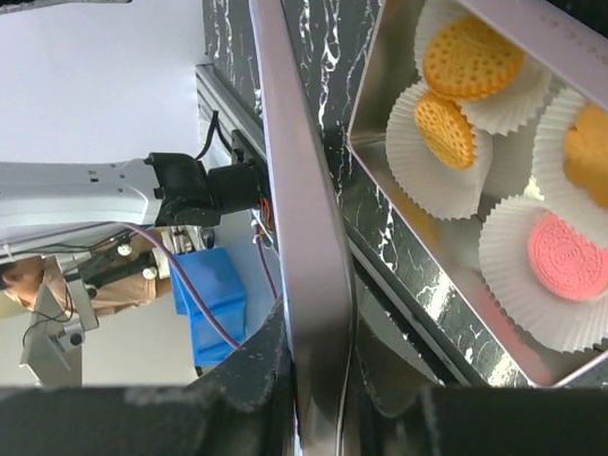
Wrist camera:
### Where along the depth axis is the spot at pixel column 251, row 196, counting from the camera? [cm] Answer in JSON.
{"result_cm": 58.9}

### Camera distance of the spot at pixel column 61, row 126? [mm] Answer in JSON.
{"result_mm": 767}

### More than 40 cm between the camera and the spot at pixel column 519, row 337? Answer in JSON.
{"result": false}

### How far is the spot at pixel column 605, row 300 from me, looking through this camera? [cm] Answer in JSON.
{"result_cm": 19.3}

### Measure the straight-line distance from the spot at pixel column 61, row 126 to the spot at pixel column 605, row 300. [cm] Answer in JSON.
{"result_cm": 81.6}

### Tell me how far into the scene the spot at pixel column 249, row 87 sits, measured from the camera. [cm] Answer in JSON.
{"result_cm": 58.4}

